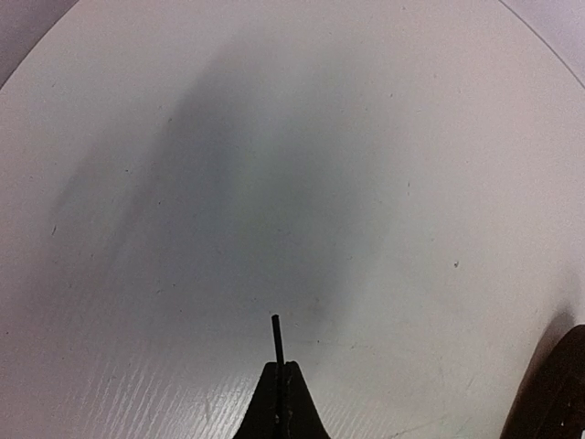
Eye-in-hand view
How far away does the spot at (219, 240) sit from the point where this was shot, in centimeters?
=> Looks like 16.0 cm.
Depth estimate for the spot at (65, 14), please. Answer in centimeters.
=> Somewhere near 16.7 cm.
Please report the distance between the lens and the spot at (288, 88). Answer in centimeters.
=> It's roughly 18.6 cm from the lens.
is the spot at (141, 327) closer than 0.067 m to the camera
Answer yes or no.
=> no
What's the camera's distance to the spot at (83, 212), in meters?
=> 0.148 m or so.
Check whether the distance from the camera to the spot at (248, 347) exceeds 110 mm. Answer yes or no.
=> yes
